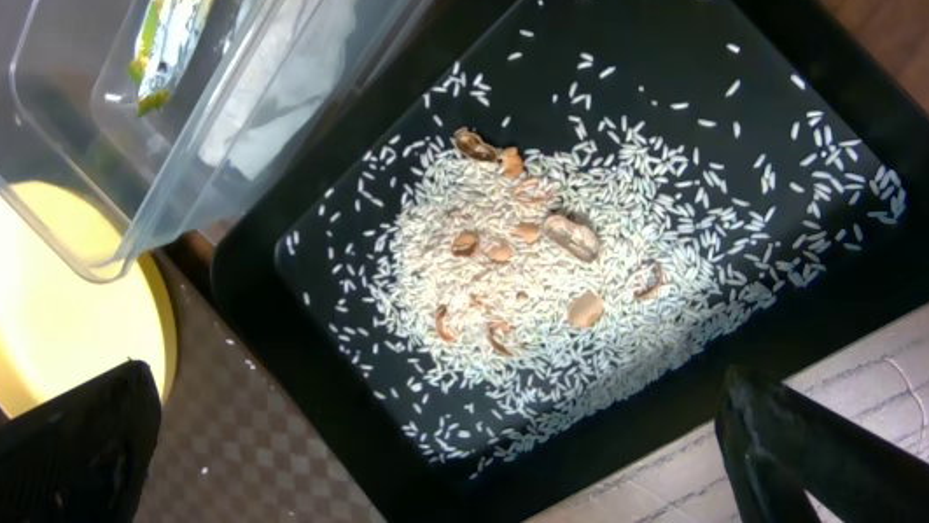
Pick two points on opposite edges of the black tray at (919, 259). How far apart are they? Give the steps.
Actual size ≈ 28.2 cm
Edges: (353, 473), (828, 16)
Apparent size = √((828 − 353)² + (473 − 16)²) = 659 px
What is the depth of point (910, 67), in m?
0.20
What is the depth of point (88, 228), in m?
0.23
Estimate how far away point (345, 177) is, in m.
0.29
